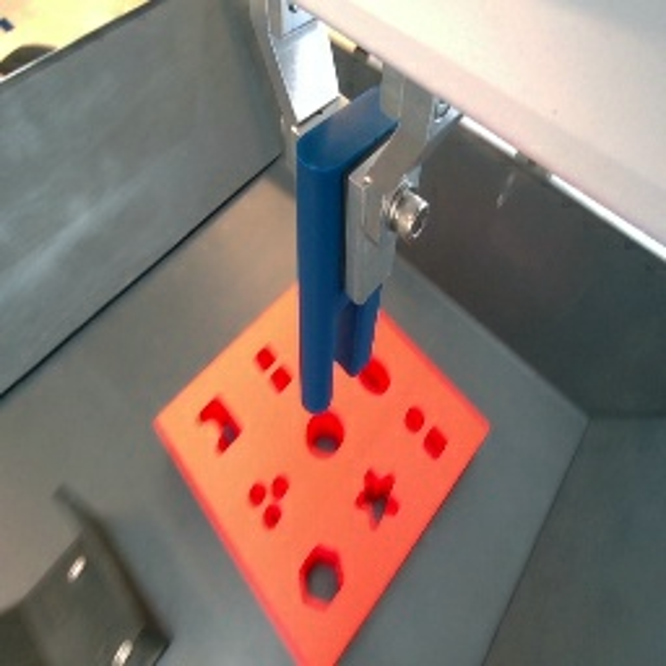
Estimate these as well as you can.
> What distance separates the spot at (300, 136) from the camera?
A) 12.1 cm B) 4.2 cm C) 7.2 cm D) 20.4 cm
A
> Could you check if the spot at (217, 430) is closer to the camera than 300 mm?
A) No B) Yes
A
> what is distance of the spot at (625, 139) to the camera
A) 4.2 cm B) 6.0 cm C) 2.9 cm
B
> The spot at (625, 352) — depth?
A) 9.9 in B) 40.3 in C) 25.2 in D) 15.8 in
D
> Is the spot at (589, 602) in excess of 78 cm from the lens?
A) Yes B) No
B
